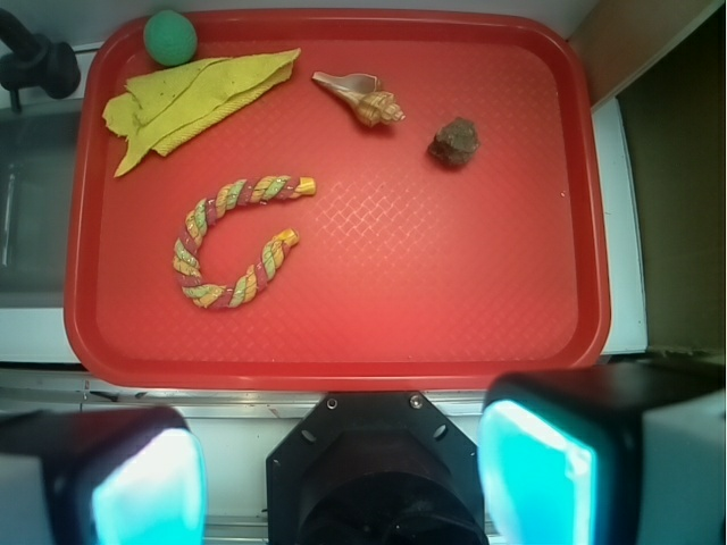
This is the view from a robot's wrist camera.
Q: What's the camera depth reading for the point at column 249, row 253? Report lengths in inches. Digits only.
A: 11.8
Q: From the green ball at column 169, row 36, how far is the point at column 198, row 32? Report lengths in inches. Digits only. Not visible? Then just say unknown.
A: 1.1
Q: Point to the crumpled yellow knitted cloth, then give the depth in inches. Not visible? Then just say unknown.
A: column 187, row 102, 12.1 inches
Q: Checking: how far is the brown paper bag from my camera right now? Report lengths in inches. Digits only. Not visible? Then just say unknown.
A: unknown
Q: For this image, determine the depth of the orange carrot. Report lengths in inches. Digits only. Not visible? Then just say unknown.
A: unknown
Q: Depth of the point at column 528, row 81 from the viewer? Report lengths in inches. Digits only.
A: 12.5
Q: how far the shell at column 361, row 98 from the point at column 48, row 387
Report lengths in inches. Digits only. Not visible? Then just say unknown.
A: 14.1
